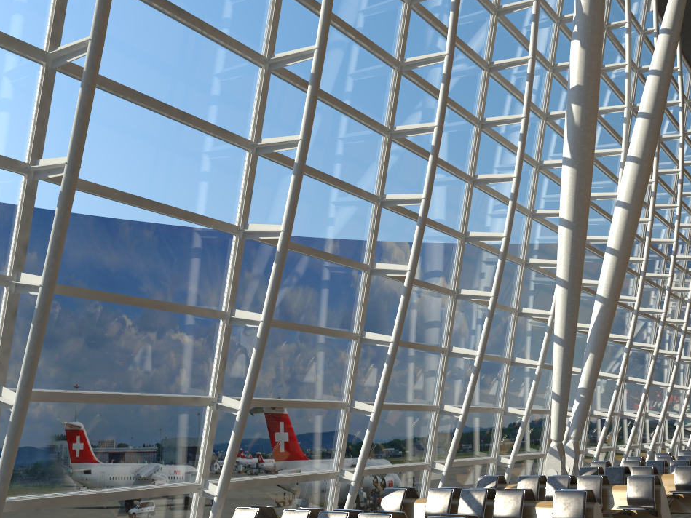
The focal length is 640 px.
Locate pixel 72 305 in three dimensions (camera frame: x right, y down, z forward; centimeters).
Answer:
(-289, 49, 674)

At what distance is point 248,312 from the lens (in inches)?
316

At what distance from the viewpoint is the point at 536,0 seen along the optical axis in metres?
12.5

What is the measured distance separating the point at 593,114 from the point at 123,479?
10216 mm

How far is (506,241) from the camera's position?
39.0ft

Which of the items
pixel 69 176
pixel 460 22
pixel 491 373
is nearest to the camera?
pixel 69 176

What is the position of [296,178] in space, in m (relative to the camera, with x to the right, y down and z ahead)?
(-0.59, -0.96, 7.84)

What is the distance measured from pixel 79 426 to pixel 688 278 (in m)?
24.9

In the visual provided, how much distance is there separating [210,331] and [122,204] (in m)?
1.94

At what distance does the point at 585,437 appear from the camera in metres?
18.0

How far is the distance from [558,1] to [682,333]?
12585 mm

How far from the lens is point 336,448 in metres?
10.0

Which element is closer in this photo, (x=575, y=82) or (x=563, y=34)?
(x=575, y=82)

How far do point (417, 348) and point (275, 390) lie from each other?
3.40 meters

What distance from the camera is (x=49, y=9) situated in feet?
21.6

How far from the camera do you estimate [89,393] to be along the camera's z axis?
22.3ft

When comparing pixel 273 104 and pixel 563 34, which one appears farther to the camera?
pixel 563 34

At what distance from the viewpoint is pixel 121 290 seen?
282 inches

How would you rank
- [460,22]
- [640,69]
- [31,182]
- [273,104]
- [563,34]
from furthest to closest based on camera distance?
[640,69] > [563,34] > [460,22] > [273,104] > [31,182]

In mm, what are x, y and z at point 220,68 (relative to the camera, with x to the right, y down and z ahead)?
(-1540, -2343, 8173)

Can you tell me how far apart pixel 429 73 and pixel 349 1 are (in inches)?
87.0

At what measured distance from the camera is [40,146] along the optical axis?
253 inches
